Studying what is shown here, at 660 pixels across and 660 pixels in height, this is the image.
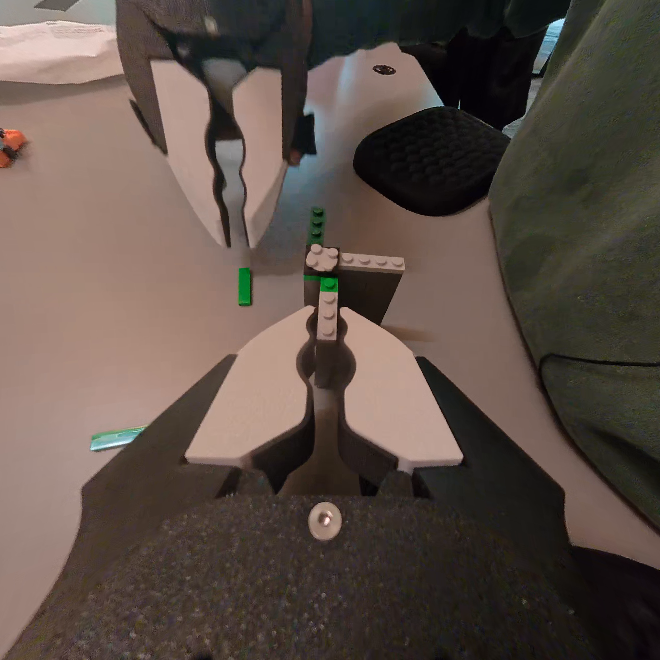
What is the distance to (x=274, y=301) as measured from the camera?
0.642 feet

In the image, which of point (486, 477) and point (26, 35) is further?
point (26, 35)

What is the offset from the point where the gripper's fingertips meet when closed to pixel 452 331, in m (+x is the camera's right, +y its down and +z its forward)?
(0.088, 0.010, 0.053)

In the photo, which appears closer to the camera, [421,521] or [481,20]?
[421,521]

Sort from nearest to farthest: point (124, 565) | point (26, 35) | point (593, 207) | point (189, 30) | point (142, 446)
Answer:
point (124, 565), point (142, 446), point (189, 30), point (593, 207), point (26, 35)

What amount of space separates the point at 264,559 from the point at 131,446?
0.137 ft

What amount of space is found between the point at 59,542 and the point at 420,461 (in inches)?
6.51

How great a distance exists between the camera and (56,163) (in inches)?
9.74

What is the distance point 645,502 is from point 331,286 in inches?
7.59

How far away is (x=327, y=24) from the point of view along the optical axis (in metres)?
0.20

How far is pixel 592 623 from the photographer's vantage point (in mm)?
43

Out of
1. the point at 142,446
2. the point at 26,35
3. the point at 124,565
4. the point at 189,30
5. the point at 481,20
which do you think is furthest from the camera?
the point at 26,35

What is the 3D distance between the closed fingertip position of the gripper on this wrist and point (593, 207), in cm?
16.5

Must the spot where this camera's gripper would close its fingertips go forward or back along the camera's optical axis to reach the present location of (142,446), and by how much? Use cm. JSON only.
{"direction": "back", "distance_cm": 7.9}

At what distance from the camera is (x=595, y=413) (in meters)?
0.15

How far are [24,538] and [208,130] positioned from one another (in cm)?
21.6

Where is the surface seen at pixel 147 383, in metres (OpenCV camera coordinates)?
(-0.106, 0.031, 0.160)

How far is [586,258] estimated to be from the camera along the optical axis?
158 mm

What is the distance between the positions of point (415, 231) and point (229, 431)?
232 millimetres

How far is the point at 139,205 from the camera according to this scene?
0.23 m

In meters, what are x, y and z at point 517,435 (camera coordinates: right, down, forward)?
(0.111, 0.062, 0.164)

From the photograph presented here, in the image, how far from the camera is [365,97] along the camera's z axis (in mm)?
364

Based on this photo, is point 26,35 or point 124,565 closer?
point 124,565

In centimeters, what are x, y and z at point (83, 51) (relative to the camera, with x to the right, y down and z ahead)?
(-27.0, -30.5, 30.3)

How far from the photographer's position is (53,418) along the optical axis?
0.482 ft

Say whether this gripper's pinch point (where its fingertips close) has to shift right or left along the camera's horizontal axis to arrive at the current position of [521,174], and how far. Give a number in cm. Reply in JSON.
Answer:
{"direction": "right", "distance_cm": 15.0}

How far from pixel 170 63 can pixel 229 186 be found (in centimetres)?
11.3
